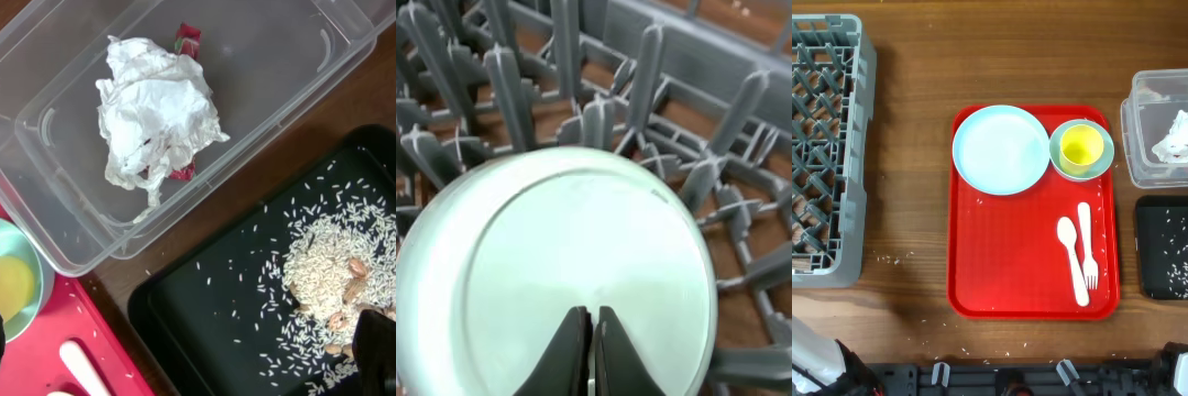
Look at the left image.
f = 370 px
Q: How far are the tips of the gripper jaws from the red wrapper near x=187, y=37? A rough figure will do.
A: 0.28 m
